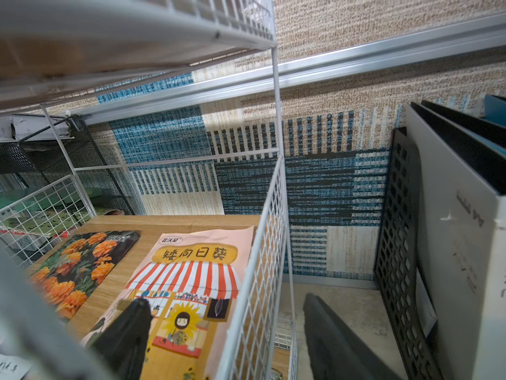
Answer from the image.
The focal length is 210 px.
Question for the scene: gripper goes 5 cm ahead in its facing direction — is the pink sunflower bag at pixel (x=194, y=279) still beyond it? (yes/no) -> yes
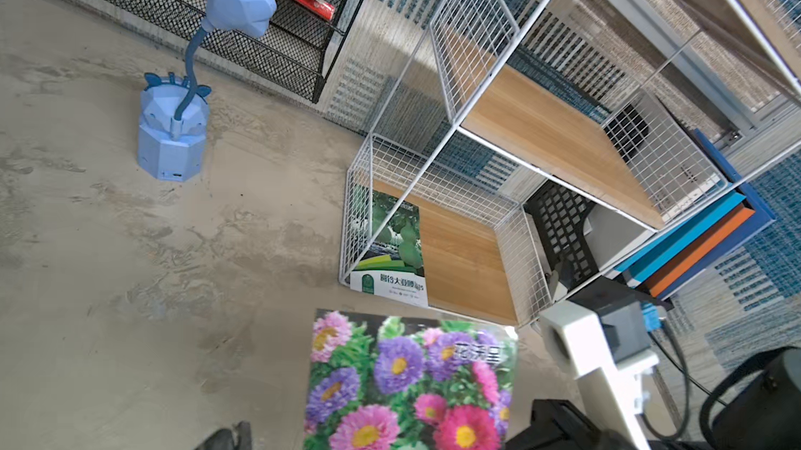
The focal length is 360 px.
Question for the scene: gripper goes 20 cm ahead in its facing direction — is the blue flower-shaped lamp at pixel (x=173, y=135) still beyond it? (yes/no) -> yes
